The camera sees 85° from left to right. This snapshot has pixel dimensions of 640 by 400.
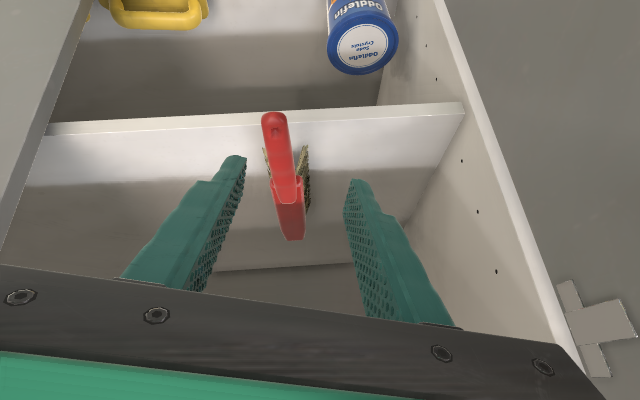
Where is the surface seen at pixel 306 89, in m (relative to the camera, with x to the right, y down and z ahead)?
(-0.030, -0.244, 0.779)

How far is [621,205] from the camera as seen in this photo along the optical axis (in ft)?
0.675

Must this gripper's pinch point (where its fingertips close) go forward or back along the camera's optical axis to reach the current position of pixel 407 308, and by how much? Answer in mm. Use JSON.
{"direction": "back", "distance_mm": 103}

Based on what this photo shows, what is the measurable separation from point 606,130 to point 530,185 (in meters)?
0.073

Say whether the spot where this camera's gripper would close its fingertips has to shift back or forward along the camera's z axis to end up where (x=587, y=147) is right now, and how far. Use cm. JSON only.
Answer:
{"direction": "forward", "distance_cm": 2.0}

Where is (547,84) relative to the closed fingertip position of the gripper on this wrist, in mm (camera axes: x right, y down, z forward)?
(182, -77, 53)

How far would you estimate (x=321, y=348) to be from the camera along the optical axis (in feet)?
0.226

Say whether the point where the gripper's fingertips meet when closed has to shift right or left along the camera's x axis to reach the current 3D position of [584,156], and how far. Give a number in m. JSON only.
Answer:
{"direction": "right", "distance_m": 0.186}

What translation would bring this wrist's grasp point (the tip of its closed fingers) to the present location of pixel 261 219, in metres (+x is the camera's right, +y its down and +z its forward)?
(-0.083, 0.040, 0.373)

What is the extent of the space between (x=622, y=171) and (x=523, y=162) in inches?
3.33

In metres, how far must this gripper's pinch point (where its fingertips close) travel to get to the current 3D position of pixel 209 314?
0.141

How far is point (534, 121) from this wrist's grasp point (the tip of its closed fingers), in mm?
200

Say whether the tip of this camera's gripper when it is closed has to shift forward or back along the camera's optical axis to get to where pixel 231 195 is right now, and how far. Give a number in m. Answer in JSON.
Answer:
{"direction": "back", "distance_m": 0.054}

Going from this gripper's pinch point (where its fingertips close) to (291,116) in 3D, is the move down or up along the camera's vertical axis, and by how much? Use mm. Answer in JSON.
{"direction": "up", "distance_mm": 82}

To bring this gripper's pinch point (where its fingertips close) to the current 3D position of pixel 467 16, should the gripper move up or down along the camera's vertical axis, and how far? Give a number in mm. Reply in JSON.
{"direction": "up", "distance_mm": 183}

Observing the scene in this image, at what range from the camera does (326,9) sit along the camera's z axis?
0.617 meters

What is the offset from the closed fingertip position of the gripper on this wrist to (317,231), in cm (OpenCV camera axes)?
(0.9, 6.5, 43.4)

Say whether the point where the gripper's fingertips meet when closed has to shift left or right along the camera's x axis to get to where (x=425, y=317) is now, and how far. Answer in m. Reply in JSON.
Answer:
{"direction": "right", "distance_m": 0.044}

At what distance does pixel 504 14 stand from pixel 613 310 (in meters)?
0.248

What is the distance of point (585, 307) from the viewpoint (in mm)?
230
